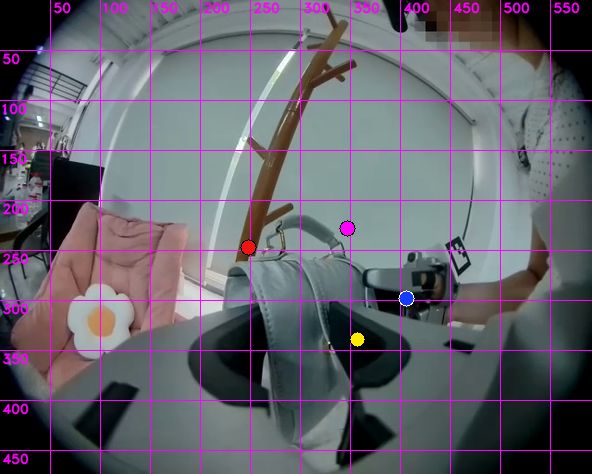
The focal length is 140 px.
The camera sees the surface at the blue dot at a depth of 7.2 inches.
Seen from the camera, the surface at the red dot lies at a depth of 8.8 inches.
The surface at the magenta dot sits 28.0 inches from the camera.
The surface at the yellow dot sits 2.4 inches from the camera.
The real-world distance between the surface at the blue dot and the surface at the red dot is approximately 10.9 inches.
